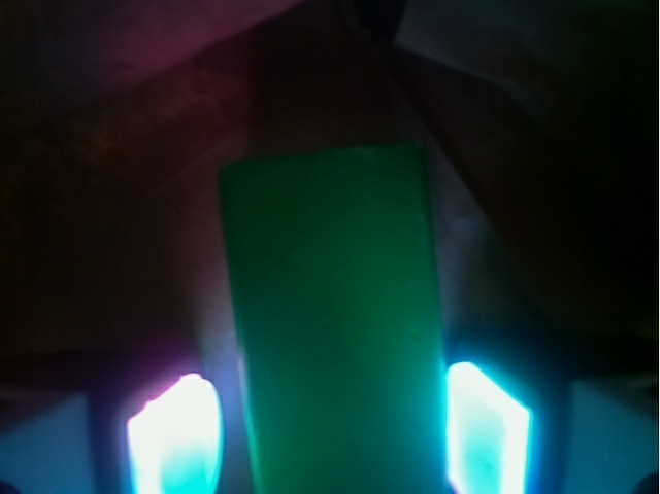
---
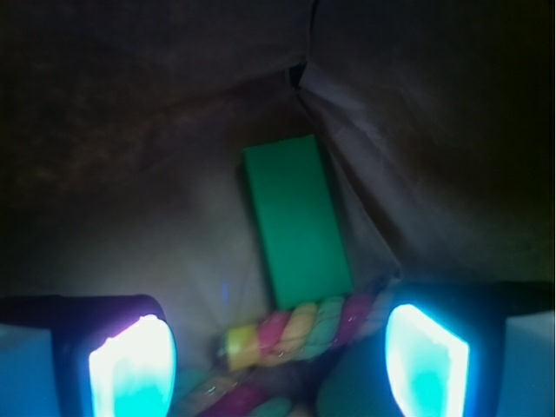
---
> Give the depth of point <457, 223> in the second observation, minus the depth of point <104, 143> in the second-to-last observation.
0.8 in
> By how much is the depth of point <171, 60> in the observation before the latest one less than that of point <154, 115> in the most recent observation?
1.0 in
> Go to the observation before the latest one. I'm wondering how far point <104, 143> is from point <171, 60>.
1.0 in
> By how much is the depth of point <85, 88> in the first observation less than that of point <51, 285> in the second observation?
0.8 in
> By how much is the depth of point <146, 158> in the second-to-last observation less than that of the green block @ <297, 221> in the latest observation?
1.0 in
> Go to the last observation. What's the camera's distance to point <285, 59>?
3.9 in
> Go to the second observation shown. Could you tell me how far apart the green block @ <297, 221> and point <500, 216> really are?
2.7 in
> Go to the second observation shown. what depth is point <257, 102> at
5.0 in
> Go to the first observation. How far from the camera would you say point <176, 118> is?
3.3 in
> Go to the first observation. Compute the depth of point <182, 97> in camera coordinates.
3.3 in
